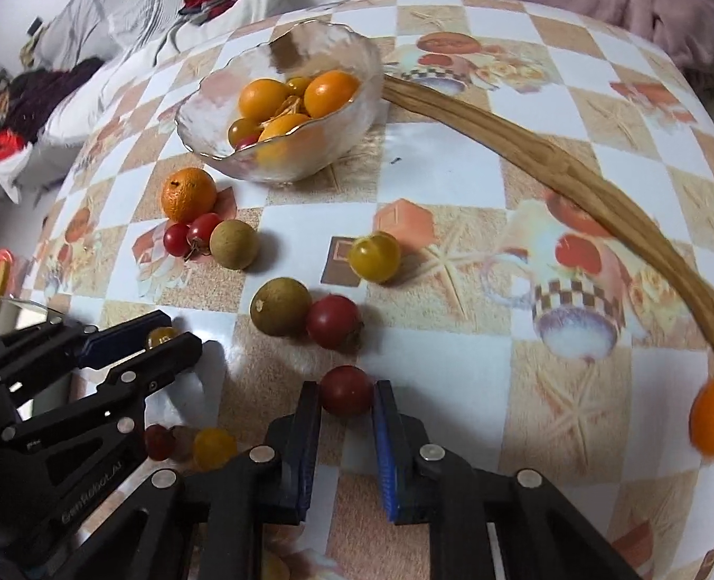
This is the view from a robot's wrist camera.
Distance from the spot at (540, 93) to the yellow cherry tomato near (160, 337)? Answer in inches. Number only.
11.1
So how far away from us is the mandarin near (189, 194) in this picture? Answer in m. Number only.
0.166
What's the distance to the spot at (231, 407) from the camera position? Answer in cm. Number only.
14.3
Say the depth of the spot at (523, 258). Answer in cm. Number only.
13.7
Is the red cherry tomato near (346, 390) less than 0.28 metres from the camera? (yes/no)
Yes.
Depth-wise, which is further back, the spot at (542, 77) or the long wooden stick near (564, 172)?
spot at (542, 77)
